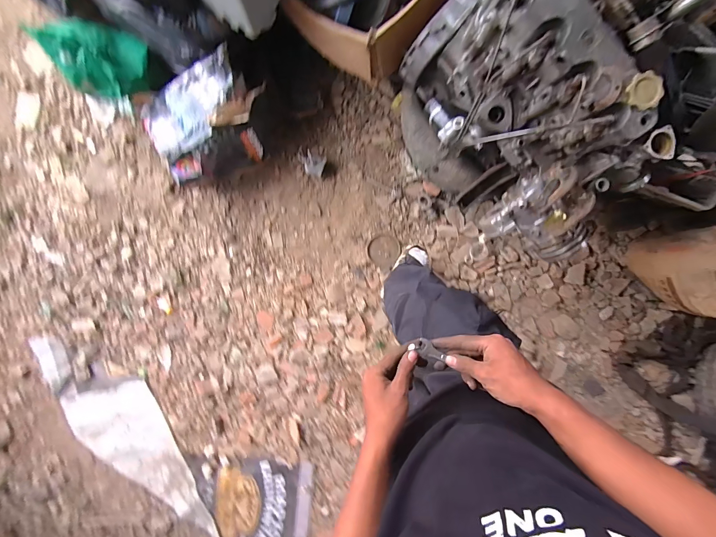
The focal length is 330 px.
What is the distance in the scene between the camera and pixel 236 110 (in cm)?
109.8

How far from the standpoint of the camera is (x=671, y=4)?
0.666 metres

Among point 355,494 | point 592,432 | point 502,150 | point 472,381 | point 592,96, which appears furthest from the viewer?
point 502,150

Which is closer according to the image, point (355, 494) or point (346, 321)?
point (355, 494)

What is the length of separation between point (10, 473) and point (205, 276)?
1156mm

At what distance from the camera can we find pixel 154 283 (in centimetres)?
141.2

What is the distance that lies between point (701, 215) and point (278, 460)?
73.28 inches

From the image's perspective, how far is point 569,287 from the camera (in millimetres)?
1372

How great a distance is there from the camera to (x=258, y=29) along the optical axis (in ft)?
3.313

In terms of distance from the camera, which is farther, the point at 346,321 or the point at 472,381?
the point at 346,321

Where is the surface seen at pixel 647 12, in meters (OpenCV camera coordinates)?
(0.624, -0.551, 0.709)

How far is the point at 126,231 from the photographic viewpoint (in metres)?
1.417

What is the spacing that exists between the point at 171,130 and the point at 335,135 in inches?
24.29

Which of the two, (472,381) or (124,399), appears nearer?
(472,381)

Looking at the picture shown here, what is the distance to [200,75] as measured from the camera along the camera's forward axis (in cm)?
110.1

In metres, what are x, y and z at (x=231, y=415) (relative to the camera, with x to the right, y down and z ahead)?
(-0.533, 0.622, 1.386)

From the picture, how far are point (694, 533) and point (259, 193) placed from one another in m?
1.423

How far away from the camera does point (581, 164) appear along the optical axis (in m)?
0.913

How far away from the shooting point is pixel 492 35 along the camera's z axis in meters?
0.795

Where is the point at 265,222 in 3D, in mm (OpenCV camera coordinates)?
(-392, -197, 1400)

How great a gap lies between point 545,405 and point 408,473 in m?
0.183

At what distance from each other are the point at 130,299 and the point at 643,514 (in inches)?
66.53

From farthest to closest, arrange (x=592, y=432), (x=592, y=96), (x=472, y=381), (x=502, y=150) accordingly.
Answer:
(x=502, y=150), (x=592, y=96), (x=472, y=381), (x=592, y=432)
